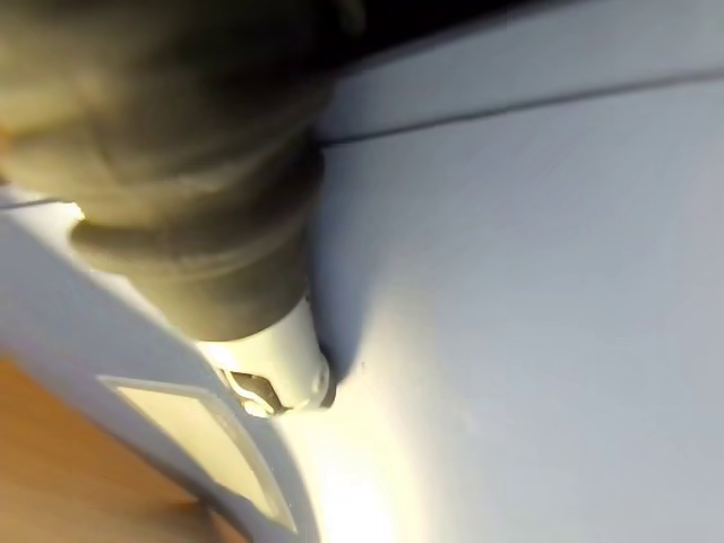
<question>Estimate depth: the spot at pixel <487, 58>.</question>
<answer>approx. 6.3 centimetres</answer>
<question>What's the distance from my viewpoint to the spot at pixel <690, 501>?</question>
<answer>approx. 11.9 centimetres</answer>
<question>Is the spot at pixel <71, 134> set back farther from the camera than the spot at pixel <684, 509>? Yes or no?</question>
<answer>no</answer>
<question>Based on this photo, what's the distance between the spot at pixel <269, 229> and the spot at pixel <684, 509>?</question>
<answer>approx. 17.5 centimetres</answer>
<question>Please estimate how far the spot at pixel <396, 113> lies from the spot at pixel <664, 465>.</question>
<answer>approx. 14.5 centimetres</answer>
